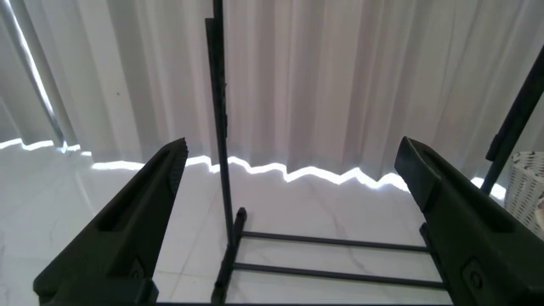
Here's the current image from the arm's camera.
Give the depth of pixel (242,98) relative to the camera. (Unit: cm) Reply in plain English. The range from the camera to pixel (242,98) is 122.9 cm.
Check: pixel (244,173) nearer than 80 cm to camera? no
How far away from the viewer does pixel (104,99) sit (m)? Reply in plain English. Looking through the camera, pixel (104,99) is about 1.247 m away.
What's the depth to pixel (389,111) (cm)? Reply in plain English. Pixel (389,111) lies at roughly 118.2 cm from the camera.
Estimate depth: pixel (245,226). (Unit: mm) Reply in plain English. From where the picture was taken, pixel (245,226) is about 1076 mm away.
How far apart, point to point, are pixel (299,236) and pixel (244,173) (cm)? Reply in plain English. From pixel (299,236) to pixel (244,173) it is 44.9 cm.
